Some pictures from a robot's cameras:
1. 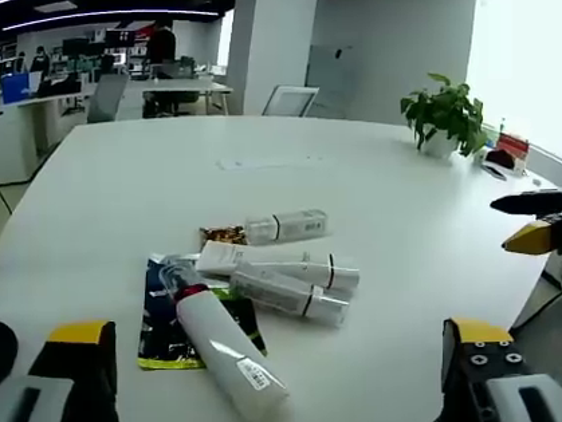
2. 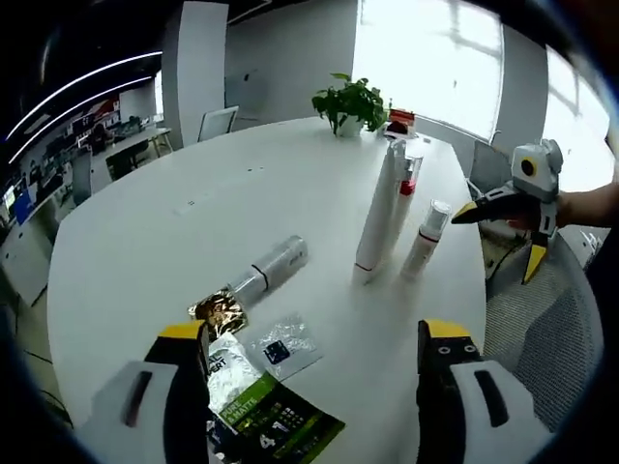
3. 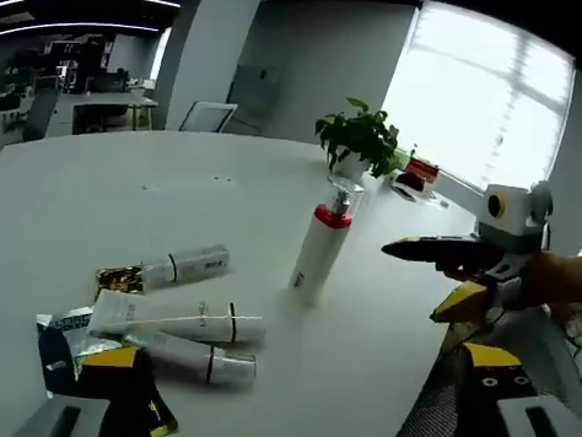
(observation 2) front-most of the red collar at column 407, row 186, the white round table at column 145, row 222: red collar
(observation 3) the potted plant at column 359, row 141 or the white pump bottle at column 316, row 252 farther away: potted plant
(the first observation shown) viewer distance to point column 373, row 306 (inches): 12.1
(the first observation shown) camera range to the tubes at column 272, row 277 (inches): 11.2
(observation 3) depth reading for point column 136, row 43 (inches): 167.0
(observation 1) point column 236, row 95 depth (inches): 117.0
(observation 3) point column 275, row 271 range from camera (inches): 15.2
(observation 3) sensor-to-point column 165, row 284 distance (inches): 11.5
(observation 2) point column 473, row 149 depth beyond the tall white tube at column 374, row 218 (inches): 58.6
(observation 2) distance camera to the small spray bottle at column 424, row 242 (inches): 8.8
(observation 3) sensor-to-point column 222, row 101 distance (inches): 114.2
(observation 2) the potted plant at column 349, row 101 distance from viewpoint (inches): 31.5
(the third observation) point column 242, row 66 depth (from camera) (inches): 138.8
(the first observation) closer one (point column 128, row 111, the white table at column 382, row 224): white table at column 382, row 224
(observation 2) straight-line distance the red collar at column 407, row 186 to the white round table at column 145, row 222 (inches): 19.8
